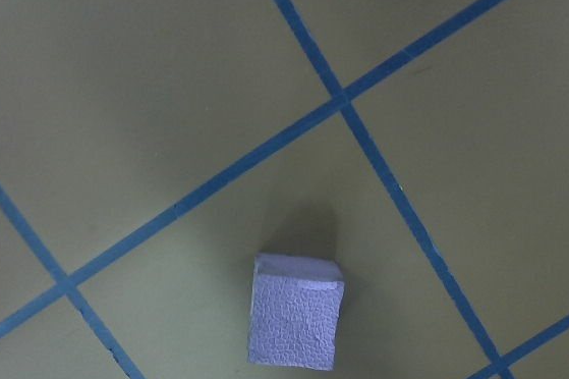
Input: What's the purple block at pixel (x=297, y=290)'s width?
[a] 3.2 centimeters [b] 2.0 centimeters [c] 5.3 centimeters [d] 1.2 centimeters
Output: c
